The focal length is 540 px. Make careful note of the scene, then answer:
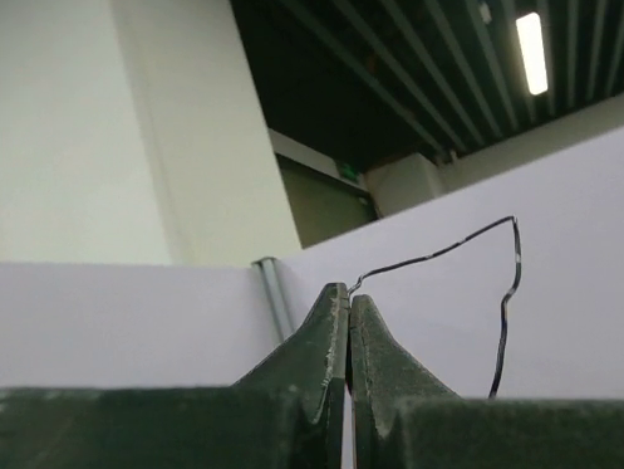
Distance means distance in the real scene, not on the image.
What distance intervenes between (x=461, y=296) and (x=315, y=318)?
0.57 metres

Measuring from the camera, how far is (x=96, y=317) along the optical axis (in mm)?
565

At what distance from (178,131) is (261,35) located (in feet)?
4.01

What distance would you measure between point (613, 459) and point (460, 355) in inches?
26.07

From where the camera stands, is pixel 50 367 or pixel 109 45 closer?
pixel 50 367

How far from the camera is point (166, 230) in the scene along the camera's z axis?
1392 millimetres

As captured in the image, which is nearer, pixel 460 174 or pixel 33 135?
pixel 33 135

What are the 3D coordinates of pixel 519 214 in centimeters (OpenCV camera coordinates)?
(24.9, -2.4, 63.2)

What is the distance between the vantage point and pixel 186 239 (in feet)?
4.74

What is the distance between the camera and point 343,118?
353.4cm

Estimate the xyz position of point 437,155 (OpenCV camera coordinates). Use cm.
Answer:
(98.6, -61.7, 417.7)

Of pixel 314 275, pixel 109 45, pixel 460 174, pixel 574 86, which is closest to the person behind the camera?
pixel 314 275

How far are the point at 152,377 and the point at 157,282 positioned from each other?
0.11m

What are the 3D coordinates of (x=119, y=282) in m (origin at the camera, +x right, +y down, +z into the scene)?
(-0.207, 0.052, 0.604)

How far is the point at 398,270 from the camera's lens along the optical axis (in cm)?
69.9

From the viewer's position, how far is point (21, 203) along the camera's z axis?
1.61 meters

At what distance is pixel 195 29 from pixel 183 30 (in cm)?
7.3

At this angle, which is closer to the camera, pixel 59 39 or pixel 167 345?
pixel 167 345

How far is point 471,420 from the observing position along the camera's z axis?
0.108 ft

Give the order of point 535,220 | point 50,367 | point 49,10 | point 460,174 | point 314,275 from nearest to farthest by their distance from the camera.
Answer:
point 50,367, point 535,220, point 314,275, point 49,10, point 460,174

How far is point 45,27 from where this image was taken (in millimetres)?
1582

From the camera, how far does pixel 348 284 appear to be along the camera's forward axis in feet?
2.40

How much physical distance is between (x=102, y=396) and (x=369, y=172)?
427.3 centimetres
